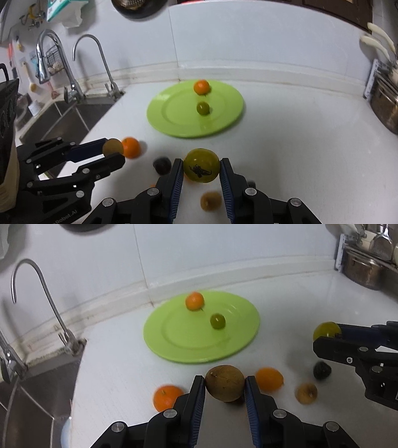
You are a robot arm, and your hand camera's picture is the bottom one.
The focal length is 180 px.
Depth of the small green fruit at (217, 320) from the viewer?
Options: 30.9 centimeters | 14.7 centimeters
=> 30.9 centimeters
Planning a pinch grasp: is the green plate at (180, 342) narrower than the 40 centimeters finger gap?
Options: No | Yes
=> Yes
Who is nearer to the camera, the brown round fruit at (225, 383) or the dark fruit at (322, 370)?
Options: the brown round fruit | the dark fruit
=> the brown round fruit
